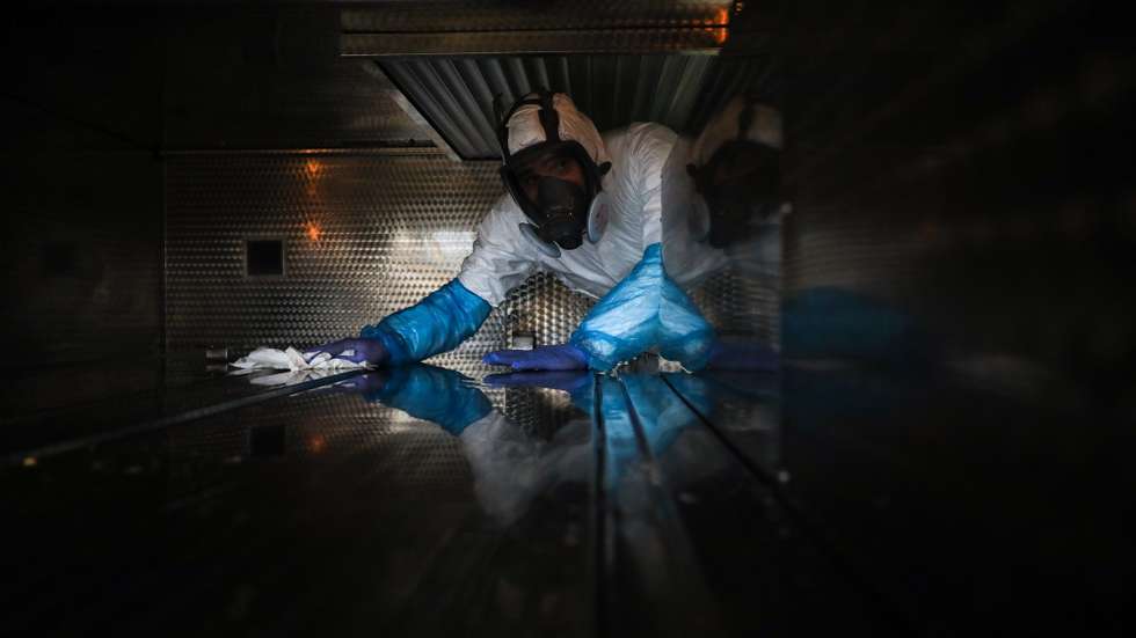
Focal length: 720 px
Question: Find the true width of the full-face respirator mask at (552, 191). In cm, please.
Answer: 19cm.

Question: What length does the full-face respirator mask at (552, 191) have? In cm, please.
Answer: 30cm.

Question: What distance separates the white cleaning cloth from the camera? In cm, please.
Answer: 139cm.

